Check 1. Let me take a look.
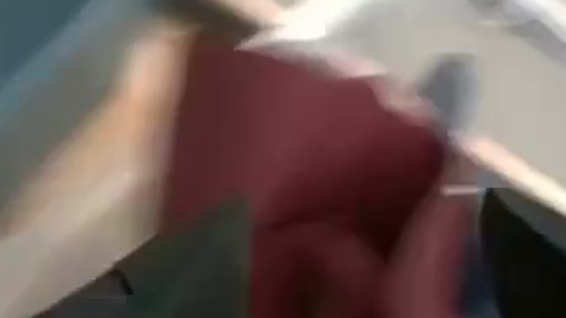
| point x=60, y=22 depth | 34.4 centimetres |
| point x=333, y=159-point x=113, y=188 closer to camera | Point x=333, y=159 |
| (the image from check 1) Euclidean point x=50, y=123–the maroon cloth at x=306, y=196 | 15.5 centimetres |
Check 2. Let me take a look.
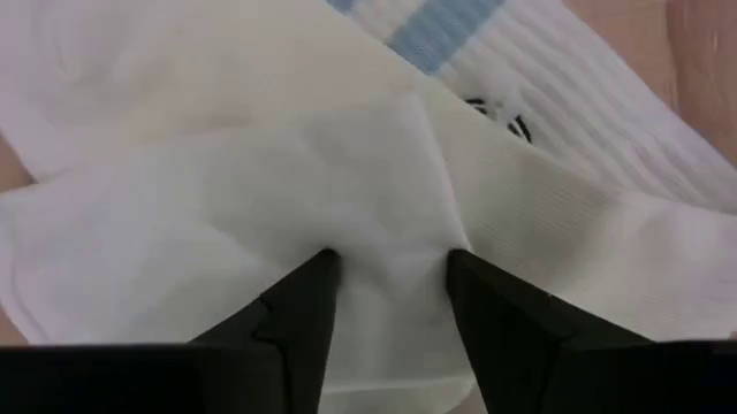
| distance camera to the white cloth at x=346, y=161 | 10.1 centimetres |
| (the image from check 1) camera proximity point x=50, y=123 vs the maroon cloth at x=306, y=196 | The maroon cloth at x=306, y=196 |
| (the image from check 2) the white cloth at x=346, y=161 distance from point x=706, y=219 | 9.9 centimetres |
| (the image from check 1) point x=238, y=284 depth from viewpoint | 9.7 centimetres |
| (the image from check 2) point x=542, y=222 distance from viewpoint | 10.3 centimetres |
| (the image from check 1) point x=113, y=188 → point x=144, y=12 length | 9.2 centimetres |
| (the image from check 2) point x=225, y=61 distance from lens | 10.1 centimetres |
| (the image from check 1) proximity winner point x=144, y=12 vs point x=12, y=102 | Point x=12, y=102 |
